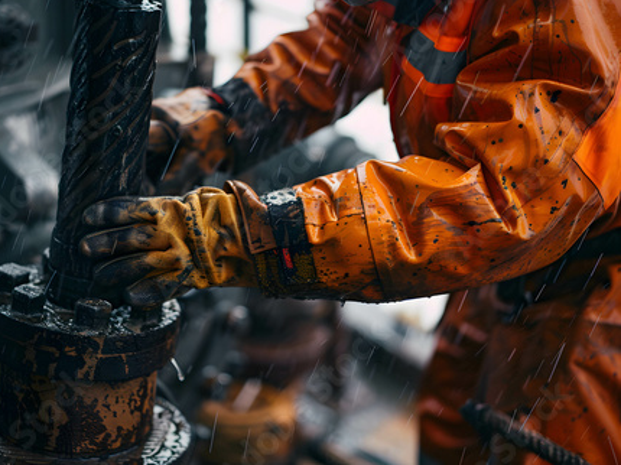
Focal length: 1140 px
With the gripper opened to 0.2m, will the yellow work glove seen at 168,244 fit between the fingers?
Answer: Yes.
